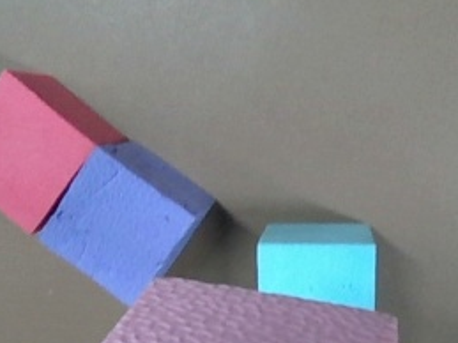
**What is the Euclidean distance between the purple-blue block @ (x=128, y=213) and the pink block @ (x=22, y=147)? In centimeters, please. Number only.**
6.3

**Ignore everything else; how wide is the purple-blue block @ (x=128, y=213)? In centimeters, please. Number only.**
6.5

